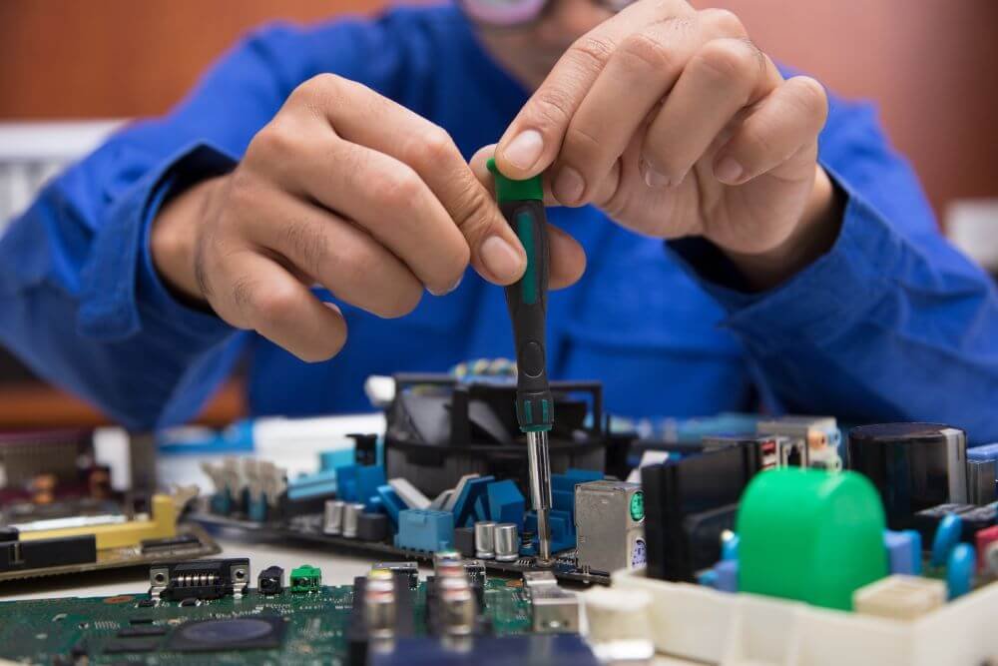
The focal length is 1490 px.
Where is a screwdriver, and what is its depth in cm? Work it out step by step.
Pixel: (530, 336)
Edge pixels: (521, 181), (545, 561)
Size in pixels = sqrt((545 - 521)**2 + (561 - 181)**2) = 381 px
Real size ~ 15.8 cm
Distance = focal length * real size / size in pixels = 1490 * 15.8 / 381 = 61.8 cm
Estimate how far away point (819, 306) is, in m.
0.856
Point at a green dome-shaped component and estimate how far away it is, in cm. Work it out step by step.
Pixel: (809, 535)
Edge pixels: (738, 531), (881, 539)
Size in pixels = sqrt((881 - 738)**2 + (539 - 531)**2) = 143 px
Real size ~ 4.6 cm
Distance = focal length * real size / size in pixels = 1490 * 4.6 / 143 = 47.9 cm
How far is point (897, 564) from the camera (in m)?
0.492
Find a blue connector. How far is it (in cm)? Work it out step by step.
Pixel: (425, 530)
Edge pixels: (398, 529), (453, 530)
Size in pixels = sqrt((453 - 398)**2 + (530 - 529)**2) = 55 px
Real size ~ 2.3 cm
Distance = focal length * real size / size in pixels = 1490 * 2.3 / 55 = 62.3 cm
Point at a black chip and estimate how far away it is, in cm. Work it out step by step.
Pixel: (228, 634)
Edge pixels: (168, 641), (283, 630)
Size in pixels = sqrt((283 - 168)**2 + (641 - 630)**2) = 116 px
Real size ~ 4.1 cm
Distance = focal length * real size / size in pixels = 1490 * 4.1 / 116 = 52.7 cm
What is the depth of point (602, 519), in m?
0.578
